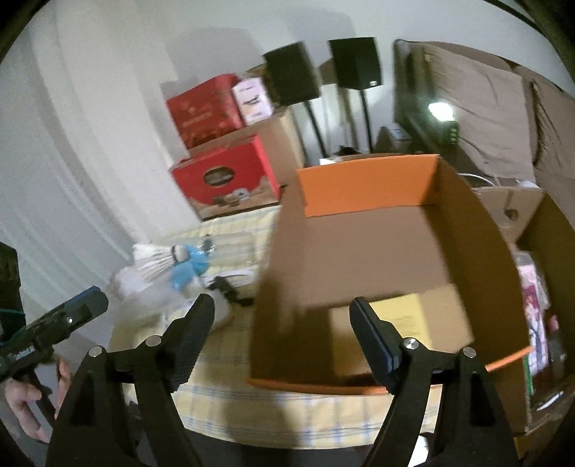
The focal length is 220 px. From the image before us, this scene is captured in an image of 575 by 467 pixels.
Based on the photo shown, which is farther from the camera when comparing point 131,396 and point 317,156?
point 317,156

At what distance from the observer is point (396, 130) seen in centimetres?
79.2

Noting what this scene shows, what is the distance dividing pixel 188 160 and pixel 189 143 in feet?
0.20

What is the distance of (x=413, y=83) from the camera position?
0.64 m

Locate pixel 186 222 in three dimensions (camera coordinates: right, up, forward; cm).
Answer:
(-31.0, 5.3, 67.6)

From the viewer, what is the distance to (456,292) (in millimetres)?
206

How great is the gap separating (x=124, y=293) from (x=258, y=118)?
66.3 centimetres

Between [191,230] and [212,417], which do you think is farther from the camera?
[191,230]

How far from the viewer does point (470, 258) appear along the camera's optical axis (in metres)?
0.20

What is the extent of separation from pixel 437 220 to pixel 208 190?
694mm

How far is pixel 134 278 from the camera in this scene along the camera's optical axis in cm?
33.4

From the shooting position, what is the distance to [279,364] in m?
0.20

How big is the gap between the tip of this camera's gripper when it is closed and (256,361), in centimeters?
7.1

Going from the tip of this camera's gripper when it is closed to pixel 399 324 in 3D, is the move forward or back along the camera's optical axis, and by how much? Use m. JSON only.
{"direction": "forward", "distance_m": 0.020}

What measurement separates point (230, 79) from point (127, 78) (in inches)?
13.60

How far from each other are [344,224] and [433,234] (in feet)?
0.48

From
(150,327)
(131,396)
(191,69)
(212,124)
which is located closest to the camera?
(131,396)

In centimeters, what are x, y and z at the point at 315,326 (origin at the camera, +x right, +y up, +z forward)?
(4.0, -10.5, 24.7)

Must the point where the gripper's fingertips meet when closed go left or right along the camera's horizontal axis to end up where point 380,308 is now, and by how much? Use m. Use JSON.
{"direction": "right", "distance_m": 0.080}

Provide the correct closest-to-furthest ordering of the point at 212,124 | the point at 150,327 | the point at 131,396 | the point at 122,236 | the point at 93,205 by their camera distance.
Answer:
the point at 131,396 → the point at 150,327 → the point at 93,205 → the point at 122,236 → the point at 212,124

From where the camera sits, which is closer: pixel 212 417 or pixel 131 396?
pixel 212 417

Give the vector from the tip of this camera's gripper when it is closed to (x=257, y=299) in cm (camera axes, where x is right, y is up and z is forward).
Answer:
(-2.2, -1.6, 5.7)

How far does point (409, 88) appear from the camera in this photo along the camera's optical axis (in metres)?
0.68

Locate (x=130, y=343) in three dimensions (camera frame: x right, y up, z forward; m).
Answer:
(-0.278, -0.194, 0.303)

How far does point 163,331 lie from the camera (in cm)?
30.6

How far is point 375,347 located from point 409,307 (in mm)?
104

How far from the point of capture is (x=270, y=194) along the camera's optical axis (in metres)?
0.74
